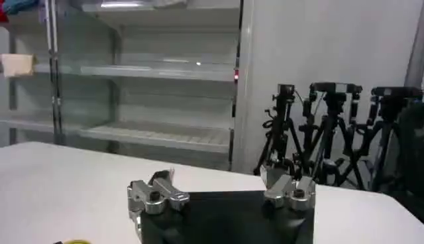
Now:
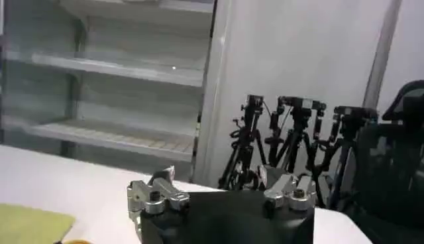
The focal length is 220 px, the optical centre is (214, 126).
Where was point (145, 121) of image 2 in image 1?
[180, 118]
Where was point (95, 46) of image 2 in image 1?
[129, 52]
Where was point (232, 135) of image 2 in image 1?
[264, 125]
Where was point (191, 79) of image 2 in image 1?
[221, 74]
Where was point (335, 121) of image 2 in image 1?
[373, 102]
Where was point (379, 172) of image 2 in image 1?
out of view
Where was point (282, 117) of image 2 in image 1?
[315, 104]
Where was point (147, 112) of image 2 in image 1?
[181, 109]
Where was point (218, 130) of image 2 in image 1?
[252, 120]
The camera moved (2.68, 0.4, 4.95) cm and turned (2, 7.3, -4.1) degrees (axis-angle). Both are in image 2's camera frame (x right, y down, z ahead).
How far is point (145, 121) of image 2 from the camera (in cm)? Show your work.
In image 1: (180, 118)
Lens distortion: small
Corrected for the turn = (180, 118) rotated by (-2, -7.3, 4.1) degrees = (151, 122)
Disparity in x = 151 - 145 = 6 px, too small to triangulate
Estimated depth ~ 147.4 cm
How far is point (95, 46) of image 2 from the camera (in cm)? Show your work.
In image 1: (129, 52)
Lens distortion: small
Corrected for the turn = (129, 52) rotated by (-2, -7.3, 4.1) degrees = (102, 49)
Disparity in x = 102 - 95 = 7 px, too small to triangulate
Estimated depth ~ 145.9 cm
